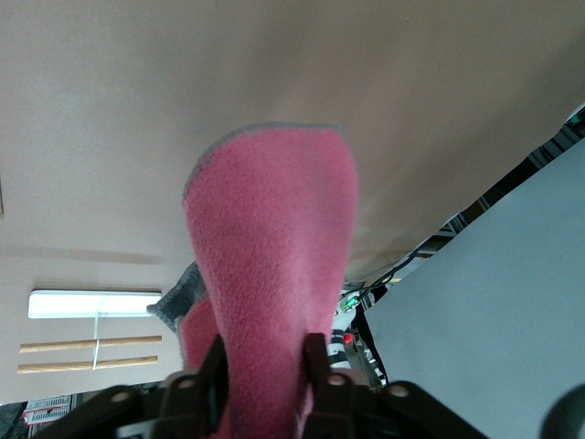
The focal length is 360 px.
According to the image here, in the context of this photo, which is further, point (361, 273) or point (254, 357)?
point (361, 273)

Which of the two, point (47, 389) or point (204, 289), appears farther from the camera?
point (47, 389)

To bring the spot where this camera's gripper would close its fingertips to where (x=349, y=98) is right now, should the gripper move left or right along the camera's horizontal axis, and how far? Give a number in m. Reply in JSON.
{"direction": "right", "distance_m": 0.086}

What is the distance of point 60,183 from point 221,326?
1.524 ft

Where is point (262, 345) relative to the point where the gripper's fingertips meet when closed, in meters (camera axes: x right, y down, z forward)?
(-0.001, -0.014, -0.034)

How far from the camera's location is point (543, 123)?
25.11 inches

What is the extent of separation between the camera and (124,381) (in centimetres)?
121.9

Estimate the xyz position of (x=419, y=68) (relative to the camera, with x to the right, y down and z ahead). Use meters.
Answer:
(0.167, -0.206, 0.473)

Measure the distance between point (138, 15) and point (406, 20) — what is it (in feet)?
0.967

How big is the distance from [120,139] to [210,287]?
38.7 centimetres

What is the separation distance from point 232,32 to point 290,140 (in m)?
0.282

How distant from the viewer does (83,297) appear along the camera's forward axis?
711 millimetres

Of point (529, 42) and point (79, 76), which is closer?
point (79, 76)

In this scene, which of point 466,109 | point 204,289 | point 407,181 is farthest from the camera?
point 407,181

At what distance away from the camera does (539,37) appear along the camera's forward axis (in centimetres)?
48.1

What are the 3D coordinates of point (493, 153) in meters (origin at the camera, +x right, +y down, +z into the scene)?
(0.382, -0.131, 0.676)

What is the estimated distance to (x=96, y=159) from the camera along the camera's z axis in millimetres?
465

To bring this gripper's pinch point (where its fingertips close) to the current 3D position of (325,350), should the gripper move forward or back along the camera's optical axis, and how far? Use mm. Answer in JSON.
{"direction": "back", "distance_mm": 24}

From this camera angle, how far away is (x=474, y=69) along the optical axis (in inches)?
19.63

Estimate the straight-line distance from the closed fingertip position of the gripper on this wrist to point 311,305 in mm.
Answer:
31

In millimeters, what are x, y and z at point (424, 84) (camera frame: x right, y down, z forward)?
(184, -193, 498)

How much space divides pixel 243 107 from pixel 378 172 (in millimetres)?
290

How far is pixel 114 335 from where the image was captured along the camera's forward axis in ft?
2.899

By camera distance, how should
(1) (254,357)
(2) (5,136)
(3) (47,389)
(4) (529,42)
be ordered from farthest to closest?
(3) (47,389) → (4) (529,42) → (2) (5,136) → (1) (254,357)

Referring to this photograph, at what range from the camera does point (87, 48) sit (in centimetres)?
35.5

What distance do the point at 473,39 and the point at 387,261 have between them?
2.022ft

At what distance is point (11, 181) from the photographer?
1.508ft
